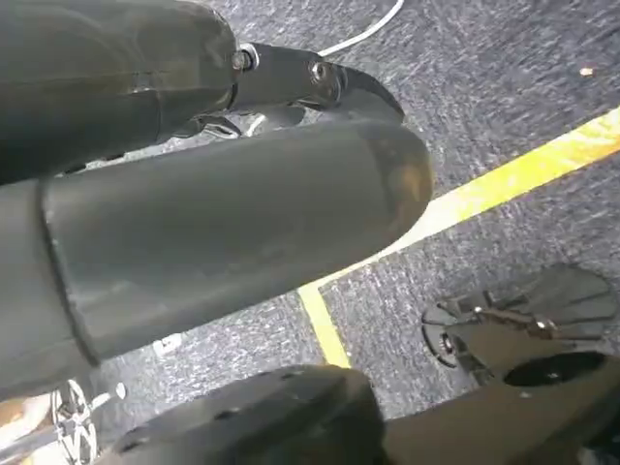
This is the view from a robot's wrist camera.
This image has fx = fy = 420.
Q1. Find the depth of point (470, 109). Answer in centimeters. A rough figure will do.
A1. 61 centimeters

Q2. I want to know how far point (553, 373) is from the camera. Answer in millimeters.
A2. 235 millimeters

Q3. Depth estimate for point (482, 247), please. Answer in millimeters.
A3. 600 millimeters

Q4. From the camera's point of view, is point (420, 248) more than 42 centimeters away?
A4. yes

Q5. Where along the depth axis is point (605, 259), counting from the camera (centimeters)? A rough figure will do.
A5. 52 centimeters

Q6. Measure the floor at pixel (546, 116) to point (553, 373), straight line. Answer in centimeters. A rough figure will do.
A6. 43 centimeters

